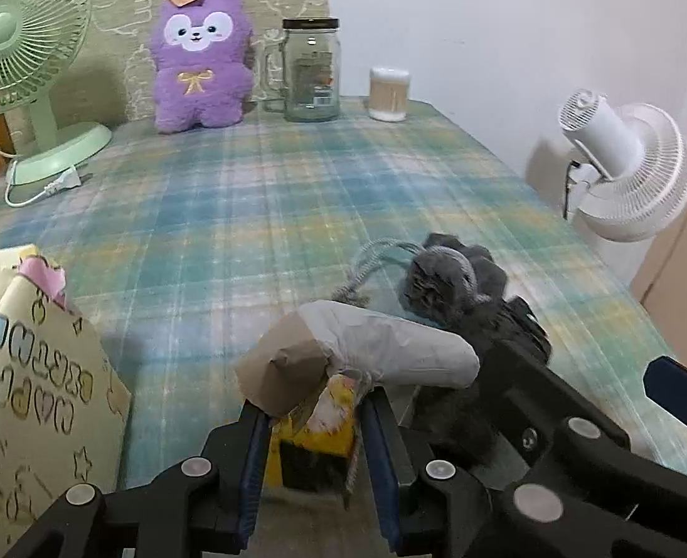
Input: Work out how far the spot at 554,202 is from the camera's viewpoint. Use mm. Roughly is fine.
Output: About 812 mm from the camera.
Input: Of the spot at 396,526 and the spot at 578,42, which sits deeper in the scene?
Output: That's the spot at 578,42.
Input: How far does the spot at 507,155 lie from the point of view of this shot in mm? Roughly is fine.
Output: Maybe 709 mm.
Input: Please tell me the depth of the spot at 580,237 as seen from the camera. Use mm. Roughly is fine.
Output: Roughly 306 mm.
